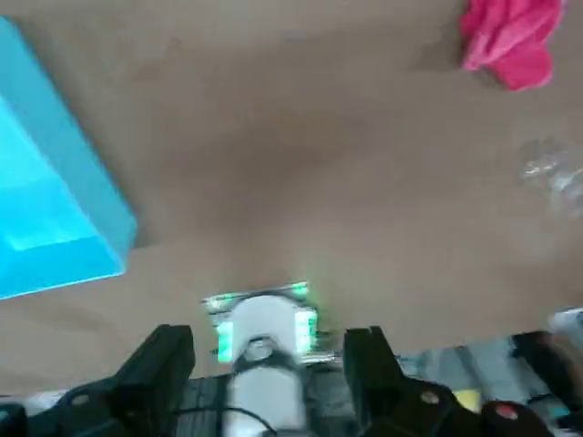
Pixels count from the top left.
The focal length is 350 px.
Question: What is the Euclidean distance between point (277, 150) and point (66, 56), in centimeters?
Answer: approximately 27.7 cm

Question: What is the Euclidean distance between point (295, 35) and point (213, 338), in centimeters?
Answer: approximately 60.1 cm

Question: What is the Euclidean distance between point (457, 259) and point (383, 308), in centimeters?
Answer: approximately 17.5 cm

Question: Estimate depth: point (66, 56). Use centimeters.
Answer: approximately 41.4 cm

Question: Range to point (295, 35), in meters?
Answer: approximately 0.411 m

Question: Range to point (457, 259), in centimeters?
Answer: approximately 64.2 cm

